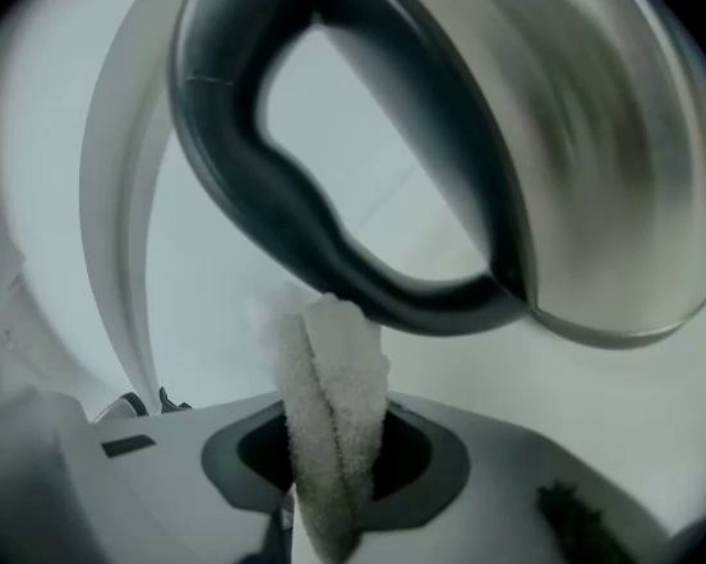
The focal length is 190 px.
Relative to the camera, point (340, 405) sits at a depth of 7.2 centimetres.
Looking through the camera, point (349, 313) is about 8.3 centimetres away.
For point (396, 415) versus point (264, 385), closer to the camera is point (396, 415).
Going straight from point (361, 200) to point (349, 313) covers 42.3 centimetres.
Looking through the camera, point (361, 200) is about 44.9 centimetres away.
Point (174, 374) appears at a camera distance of 91.8 centimetres.
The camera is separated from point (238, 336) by 70.6 centimetres.
